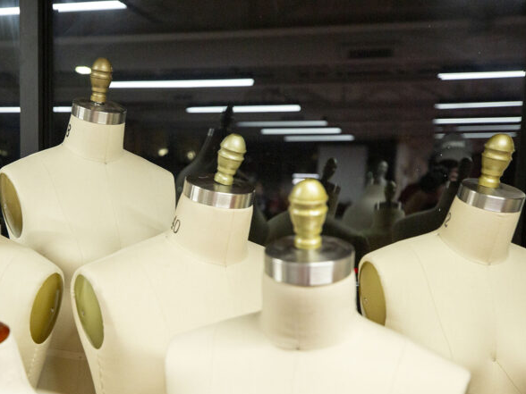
Edge to edge, the gold finial cap near (308, 213) spans 1.7 inches.
In the real world, the longest dimension of the gold finial cap near (308, 213) is about 3.2 inches.
